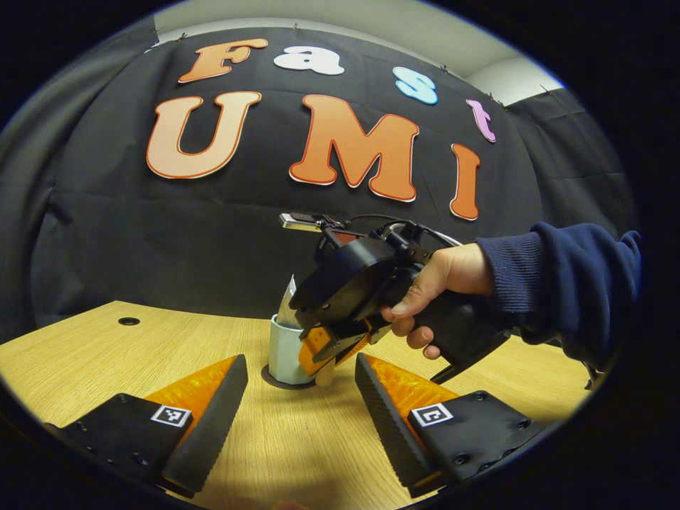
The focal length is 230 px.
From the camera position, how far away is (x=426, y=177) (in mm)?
665

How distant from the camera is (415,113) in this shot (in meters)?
0.62

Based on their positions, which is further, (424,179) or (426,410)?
(424,179)

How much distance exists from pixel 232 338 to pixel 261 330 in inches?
3.37

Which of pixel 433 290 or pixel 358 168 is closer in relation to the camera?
pixel 433 290

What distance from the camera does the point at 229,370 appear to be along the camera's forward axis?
0.11 metres

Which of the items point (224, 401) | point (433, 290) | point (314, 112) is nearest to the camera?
point (224, 401)

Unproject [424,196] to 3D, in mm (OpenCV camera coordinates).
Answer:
(277, -209, 672)

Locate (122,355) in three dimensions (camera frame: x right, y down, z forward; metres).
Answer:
(-0.352, 0.196, 0.207)

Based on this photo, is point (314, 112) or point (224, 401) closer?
point (224, 401)

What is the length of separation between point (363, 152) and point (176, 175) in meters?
0.51

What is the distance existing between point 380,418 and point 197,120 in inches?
28.50

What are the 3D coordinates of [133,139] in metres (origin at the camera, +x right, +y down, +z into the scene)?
(-0.557, -0.389, 0.352)

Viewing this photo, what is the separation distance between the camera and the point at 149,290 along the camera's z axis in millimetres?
443

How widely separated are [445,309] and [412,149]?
661mm

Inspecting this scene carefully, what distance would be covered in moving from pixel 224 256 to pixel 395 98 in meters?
0.81

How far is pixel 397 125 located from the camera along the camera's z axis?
0.60 m

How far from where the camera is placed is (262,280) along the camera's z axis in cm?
54.7

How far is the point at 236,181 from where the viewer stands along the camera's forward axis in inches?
19.11

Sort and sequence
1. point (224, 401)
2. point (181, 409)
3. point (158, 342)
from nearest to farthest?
1. point (181, 409)
2. point (224, 401)
3. point (158, 342)

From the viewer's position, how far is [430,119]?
0.65 m

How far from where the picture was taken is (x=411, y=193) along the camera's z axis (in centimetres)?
65.3

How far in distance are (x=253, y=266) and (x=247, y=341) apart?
212 mm
